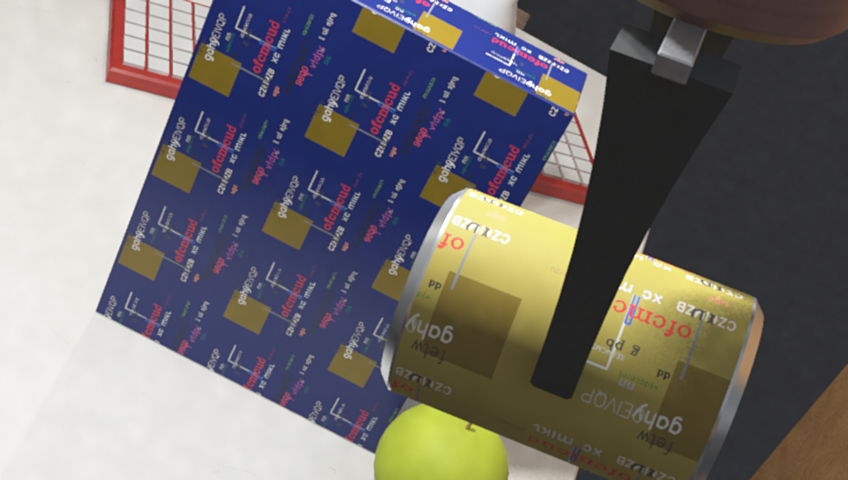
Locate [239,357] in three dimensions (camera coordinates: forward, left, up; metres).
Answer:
(0.848, 0.113, -0.072)

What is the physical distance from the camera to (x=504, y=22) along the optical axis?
861 millimetres

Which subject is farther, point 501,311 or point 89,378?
point 89,378

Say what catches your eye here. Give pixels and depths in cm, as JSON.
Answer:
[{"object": "can", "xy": [632, 372], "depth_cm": 42.6}]

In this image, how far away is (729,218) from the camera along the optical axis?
290.0cm

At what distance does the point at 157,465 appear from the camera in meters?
0.786

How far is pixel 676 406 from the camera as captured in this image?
425mm

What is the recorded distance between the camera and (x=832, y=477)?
1359 mm

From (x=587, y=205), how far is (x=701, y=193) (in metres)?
2.604

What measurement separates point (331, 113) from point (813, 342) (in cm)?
210.2

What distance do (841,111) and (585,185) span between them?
8.471 ft

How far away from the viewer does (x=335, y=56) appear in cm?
72.4

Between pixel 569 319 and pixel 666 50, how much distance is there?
98 millimetres

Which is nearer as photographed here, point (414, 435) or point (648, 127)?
point (648, 127)

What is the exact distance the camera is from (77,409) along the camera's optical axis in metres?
0.793

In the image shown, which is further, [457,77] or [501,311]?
[457,77]

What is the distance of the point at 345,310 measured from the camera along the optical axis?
0.809m

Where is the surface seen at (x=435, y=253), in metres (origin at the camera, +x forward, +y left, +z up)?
(0.438, -0.004, -0.004)
